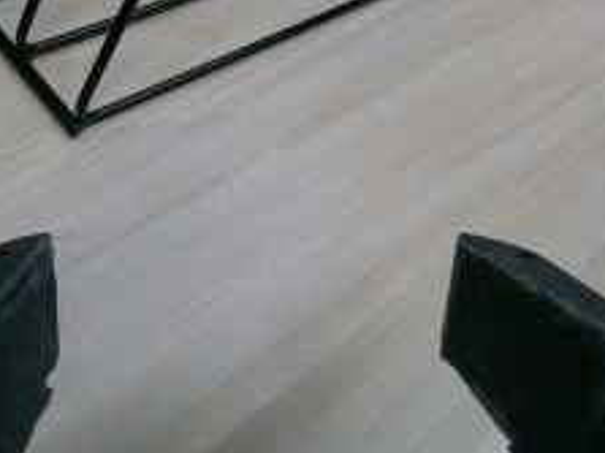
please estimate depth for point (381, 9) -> 23.9 centimeters
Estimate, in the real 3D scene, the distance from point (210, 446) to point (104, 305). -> 4.2 centimeters
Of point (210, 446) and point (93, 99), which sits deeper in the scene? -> point (93, 99)
